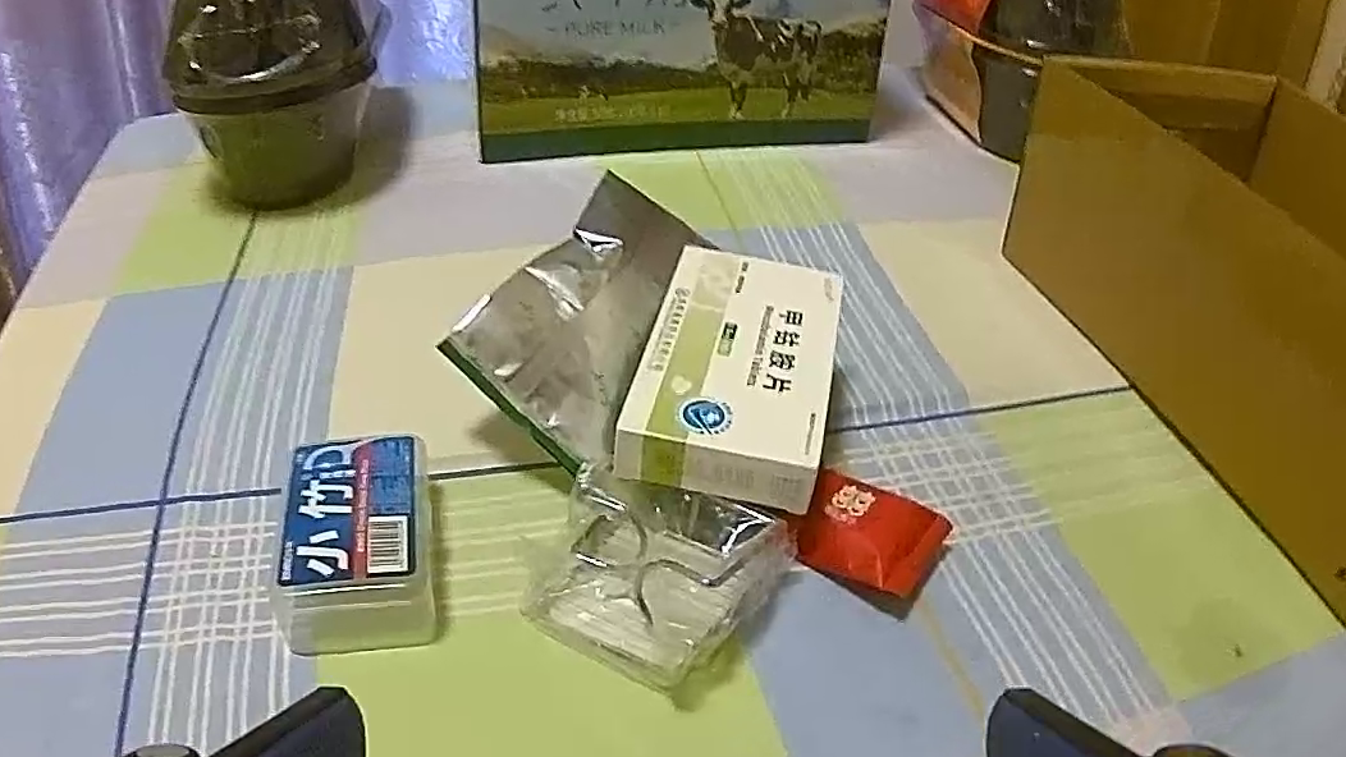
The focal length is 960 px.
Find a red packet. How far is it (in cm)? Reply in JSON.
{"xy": [863, 532], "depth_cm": 34.4}
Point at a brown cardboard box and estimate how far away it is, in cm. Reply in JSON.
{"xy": [1318, 312], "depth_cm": 32.2}
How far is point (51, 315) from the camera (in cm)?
44.7
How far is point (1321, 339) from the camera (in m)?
0.324
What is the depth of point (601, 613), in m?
0.329
